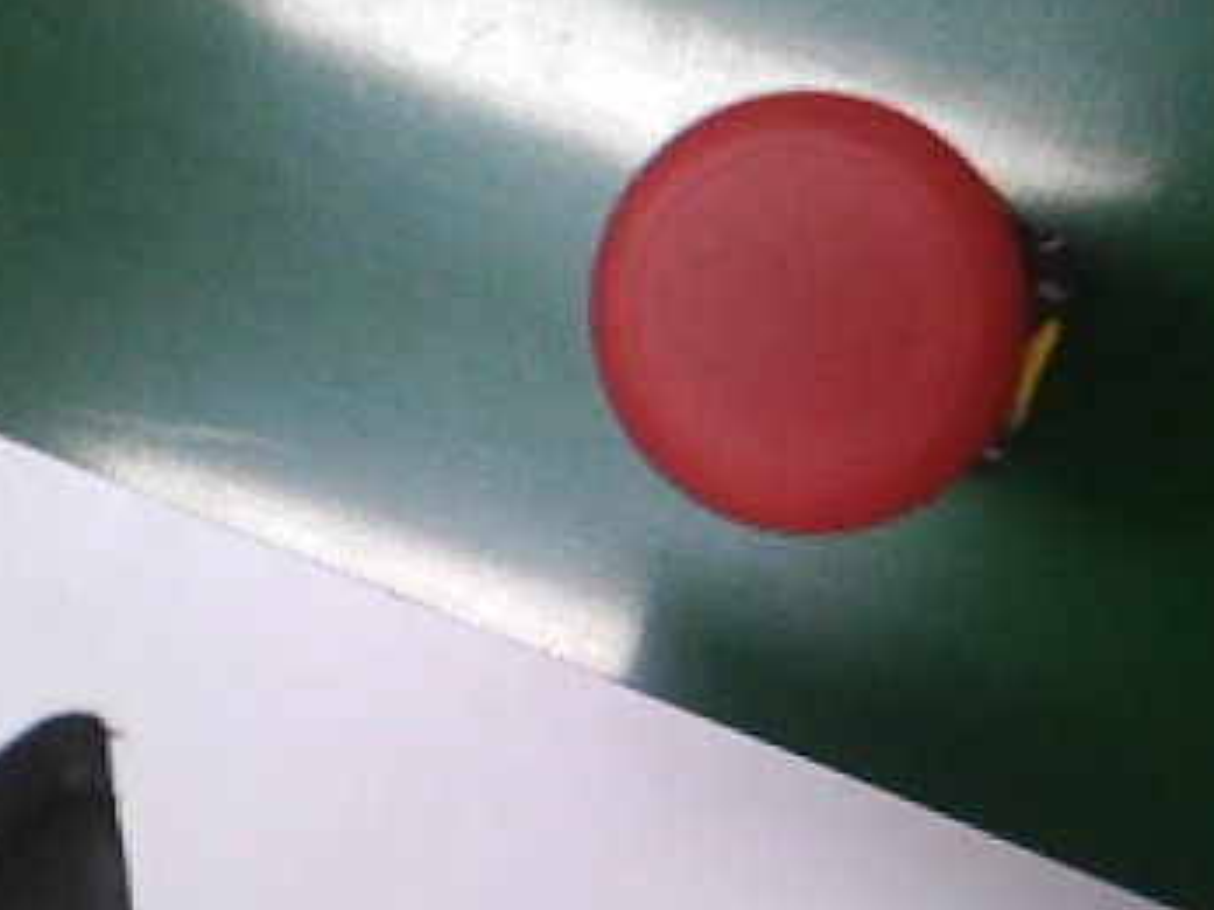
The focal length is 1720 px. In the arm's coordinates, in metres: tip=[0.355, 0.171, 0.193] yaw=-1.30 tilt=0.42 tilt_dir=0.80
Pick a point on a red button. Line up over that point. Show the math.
Red button: at (809, 267)
Going straight down, the gripper lands at: (909, 616)
Gap right in the picture ≈ 0.002 m
Gap up in the picture ≈ 0.039 m
Picture right, in the arm's axes = (cos(yaw), sin(yaw)) = (cos(-1.30), sin(-1.30)) = (0.267, -0.964)
Picture up, in the arm's axes = (-sin(yaw), cos(yaw)) = (0.964, 0.267)
Move = gap right × picture right + gap up × picture up = 0.002 × (0.267, -0.964) + 0.039 × (0.964, 0.267) = (0.038, 0.008) m
New position = tip + move = (0.355, 0.171) + (0.038, 0.008) = (0.393, 0.179) m
Distance to move = √(0.038² + 0.008²) = 0.039 m
Already lined up (within 0.02 m)? 0.039 ≥ 0.02, so no
